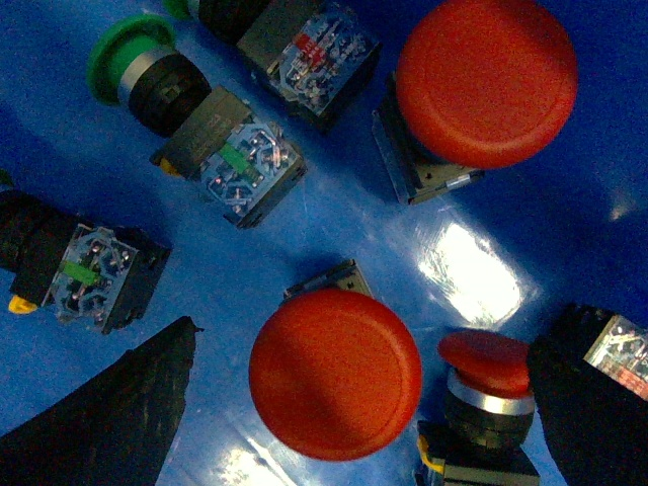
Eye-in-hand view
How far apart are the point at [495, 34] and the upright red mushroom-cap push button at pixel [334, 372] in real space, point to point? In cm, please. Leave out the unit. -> 7.8
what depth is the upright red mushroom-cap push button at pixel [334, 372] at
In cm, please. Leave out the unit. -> 8.5
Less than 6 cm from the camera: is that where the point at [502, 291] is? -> No
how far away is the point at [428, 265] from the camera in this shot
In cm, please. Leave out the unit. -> 16.0
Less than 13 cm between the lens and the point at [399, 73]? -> Yes
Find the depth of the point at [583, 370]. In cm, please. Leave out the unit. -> 8.3
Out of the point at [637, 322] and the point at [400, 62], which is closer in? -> point at [400, 62]
